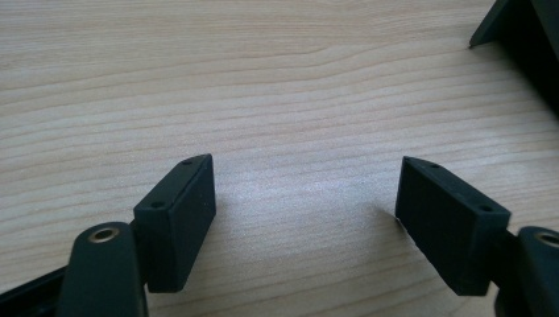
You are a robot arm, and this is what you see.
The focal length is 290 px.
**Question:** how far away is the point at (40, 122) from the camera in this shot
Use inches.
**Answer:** 4.9 inches

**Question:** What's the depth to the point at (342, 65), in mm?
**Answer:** 147 millimeters

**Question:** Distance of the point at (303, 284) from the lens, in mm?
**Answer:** 98 millimeters

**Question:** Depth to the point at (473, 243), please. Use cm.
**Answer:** 6.4 centimeters

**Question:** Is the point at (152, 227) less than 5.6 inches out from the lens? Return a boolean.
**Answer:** true

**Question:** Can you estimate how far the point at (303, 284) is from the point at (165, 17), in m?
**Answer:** 0.156 meters

